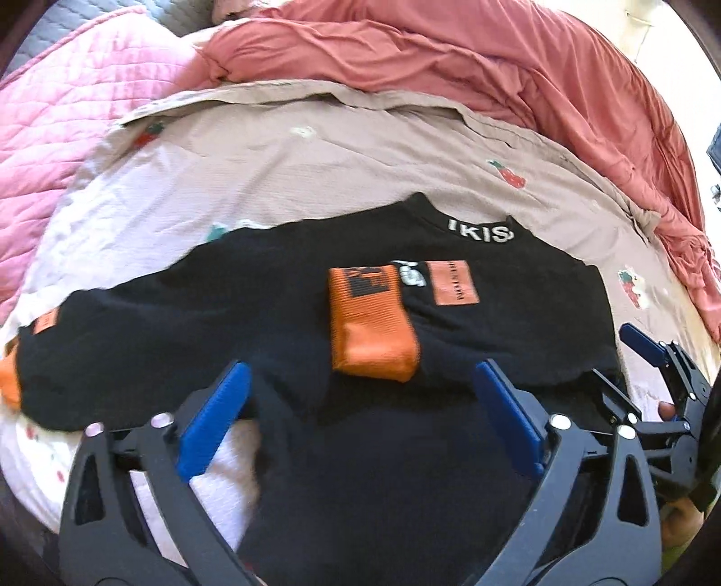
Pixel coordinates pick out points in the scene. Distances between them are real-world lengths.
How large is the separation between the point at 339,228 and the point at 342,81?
1.085ft

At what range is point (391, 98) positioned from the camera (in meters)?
0.397

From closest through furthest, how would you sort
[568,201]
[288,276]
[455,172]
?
[288,276] → [455,172] → [568,201]

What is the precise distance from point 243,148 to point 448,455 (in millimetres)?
389

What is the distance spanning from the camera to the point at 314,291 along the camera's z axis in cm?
20.8

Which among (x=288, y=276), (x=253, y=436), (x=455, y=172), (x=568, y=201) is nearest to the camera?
(x=253, y=436)

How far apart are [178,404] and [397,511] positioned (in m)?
0.155

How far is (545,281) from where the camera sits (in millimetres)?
257

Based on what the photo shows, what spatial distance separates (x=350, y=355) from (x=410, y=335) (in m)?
0.044

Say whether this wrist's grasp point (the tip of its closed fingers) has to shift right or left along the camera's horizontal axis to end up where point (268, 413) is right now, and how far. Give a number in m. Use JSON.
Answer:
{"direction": "left", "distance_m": 0.053}

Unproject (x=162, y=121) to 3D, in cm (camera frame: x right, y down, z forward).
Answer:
(-31.2, -26.2, 29.6)

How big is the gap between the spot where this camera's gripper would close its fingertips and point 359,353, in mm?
40

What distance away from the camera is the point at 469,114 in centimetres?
41.9

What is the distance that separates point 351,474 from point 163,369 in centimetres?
14.3

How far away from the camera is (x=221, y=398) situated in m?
0.084

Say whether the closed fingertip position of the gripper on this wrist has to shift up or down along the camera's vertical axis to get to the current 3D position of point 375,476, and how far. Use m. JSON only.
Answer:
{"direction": "down", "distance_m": 0.081}

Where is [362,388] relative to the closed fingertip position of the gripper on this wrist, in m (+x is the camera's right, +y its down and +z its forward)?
(0.002, 0.032, 0.045)

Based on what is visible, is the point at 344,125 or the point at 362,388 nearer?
the point at 362,388

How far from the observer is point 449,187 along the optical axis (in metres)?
0.306

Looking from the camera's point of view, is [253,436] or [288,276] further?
[288,276]

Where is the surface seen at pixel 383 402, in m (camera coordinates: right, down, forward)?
(0.016, 0.076, 0.172)

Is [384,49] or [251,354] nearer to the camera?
[251,354]

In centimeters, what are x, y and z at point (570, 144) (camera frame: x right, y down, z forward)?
(47.6, -32.5, 42.7)

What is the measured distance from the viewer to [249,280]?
20.0cm

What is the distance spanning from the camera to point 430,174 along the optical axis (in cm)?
32.3

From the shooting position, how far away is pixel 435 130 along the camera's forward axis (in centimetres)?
38.3

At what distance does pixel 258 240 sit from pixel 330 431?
15.9 cm
